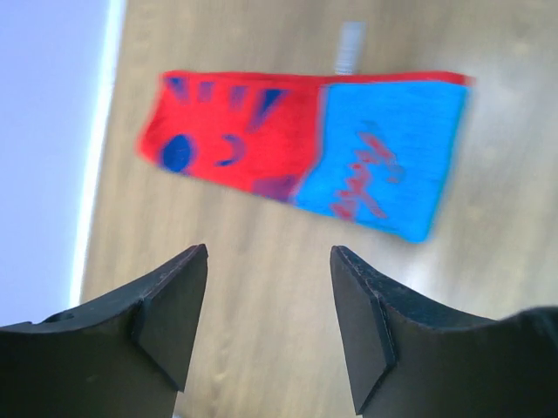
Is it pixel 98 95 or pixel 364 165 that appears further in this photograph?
pixel 98 95

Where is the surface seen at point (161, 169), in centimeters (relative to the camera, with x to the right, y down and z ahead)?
(-15.5, -5.8, 44.1)

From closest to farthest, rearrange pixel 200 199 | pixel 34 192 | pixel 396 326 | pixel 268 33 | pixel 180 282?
pixel 396 326, pixel 180 282, pixel 268 33, pixel 200 199, pixel 34 192

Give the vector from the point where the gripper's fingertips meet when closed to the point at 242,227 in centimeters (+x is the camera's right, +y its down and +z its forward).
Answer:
(-3.7, -0.1, 22.7)

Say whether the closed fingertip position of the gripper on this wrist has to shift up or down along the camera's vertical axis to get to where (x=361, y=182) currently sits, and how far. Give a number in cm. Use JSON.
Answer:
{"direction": "up", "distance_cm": 4.3}

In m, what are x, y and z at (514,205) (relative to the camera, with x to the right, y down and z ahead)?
(0.172, -0.006, 0.249)

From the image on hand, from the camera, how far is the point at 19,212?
0.478 m

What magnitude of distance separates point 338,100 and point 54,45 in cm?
41.7

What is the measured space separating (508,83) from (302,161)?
0.570ft

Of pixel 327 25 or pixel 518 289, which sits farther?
pixel 327 25

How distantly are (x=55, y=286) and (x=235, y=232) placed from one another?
37.1 centimetres

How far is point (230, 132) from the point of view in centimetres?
37.5

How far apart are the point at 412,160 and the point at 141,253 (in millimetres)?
368

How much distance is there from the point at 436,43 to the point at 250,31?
193 millimetres

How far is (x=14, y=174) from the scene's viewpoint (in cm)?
46.1

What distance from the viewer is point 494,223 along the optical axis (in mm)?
256

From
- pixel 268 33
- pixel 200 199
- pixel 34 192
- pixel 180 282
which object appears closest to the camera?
pixel 180 282

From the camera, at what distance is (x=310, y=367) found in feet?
1.105

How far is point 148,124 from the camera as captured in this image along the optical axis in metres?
0.452

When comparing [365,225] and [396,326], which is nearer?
[396,326]

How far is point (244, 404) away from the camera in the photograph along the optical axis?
38.0cm

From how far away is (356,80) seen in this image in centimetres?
29.5

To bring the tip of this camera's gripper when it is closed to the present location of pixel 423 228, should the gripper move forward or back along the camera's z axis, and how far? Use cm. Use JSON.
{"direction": "forward", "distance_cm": 11.4}

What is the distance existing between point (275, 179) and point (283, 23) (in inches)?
6.30

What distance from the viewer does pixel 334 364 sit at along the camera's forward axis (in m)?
0.324

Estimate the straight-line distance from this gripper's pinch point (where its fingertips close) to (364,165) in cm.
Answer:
16.6

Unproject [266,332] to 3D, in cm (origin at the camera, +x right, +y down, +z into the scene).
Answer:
(-1.6, 12.6, 36.3)
